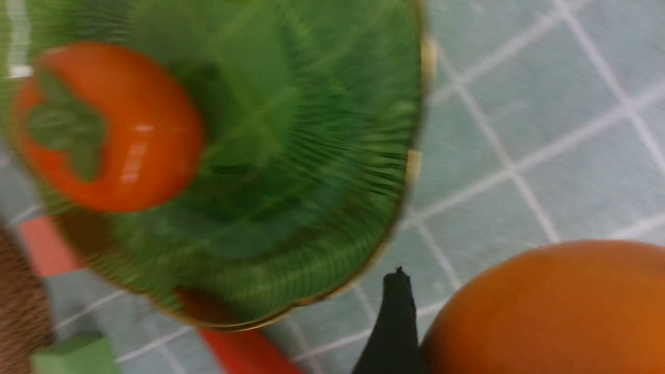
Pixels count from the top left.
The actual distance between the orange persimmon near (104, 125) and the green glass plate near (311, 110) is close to 9.1 cm.
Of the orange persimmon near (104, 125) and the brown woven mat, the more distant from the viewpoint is the brown woven mat.
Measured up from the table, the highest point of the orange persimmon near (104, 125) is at 6.5 cm.
